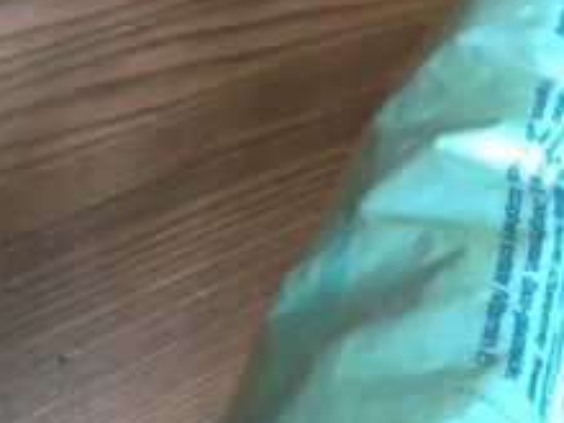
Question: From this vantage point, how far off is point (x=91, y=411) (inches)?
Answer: About 10.7in.

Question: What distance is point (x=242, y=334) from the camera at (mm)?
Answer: About 302mm.

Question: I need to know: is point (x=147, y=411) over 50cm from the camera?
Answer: No.

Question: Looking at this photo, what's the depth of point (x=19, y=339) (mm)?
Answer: About 258mm.

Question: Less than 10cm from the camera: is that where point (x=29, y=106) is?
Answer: No.

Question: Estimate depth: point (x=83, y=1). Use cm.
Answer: About 26.2cm.

